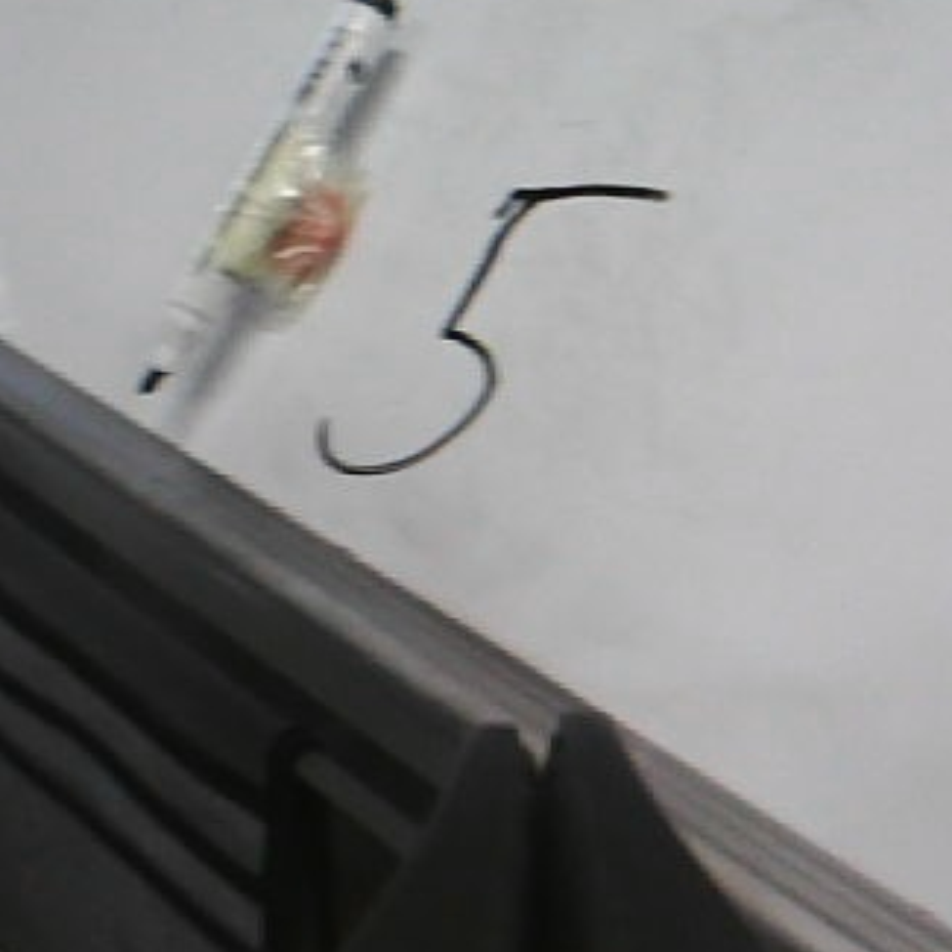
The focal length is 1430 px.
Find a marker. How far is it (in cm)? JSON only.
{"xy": [279, 238], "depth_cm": 39.8}
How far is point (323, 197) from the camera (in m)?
0.403
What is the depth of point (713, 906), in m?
0.085
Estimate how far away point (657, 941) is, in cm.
8.0
